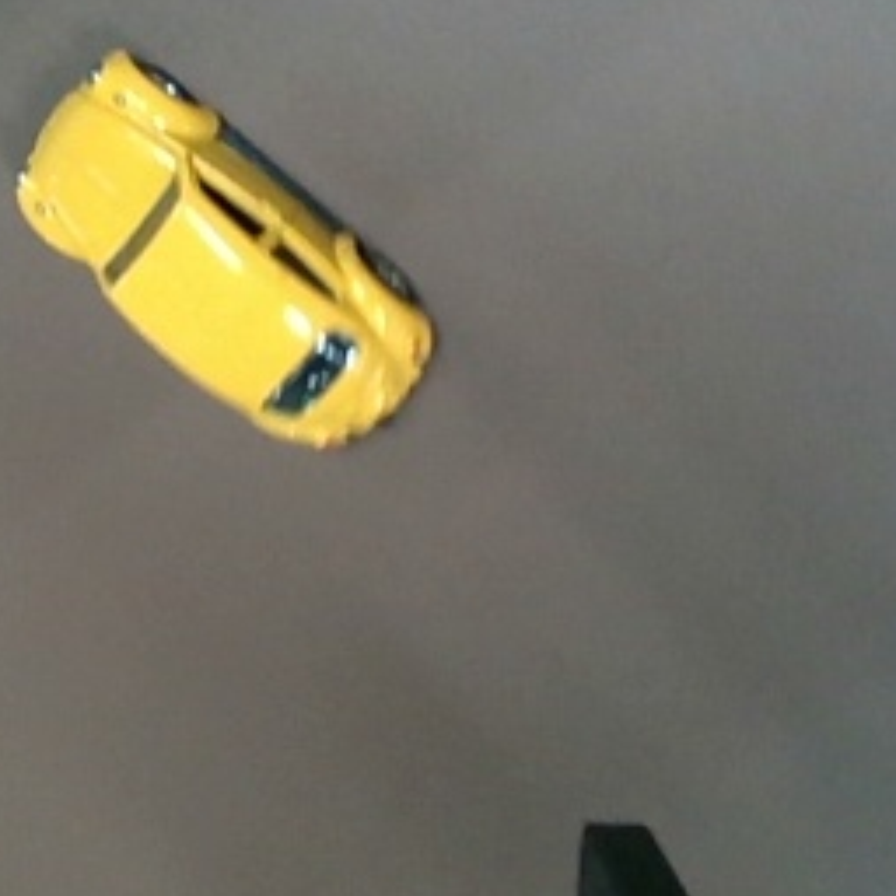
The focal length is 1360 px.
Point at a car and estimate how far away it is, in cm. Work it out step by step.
Position in the image: (229, 246)
Edge pixels: (51, 116), (394, 411)
Span in pixels = √((394 - 51)² + (411 - 116)²) = 452 px
Physical span ≈ 10.5 cm
Depth = focal length · physical span / span in pixels = 1360 · 10.5 / 452 = 31.6 cm
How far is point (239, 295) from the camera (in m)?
0.30
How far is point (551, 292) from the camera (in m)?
0.32
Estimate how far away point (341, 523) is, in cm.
35.0
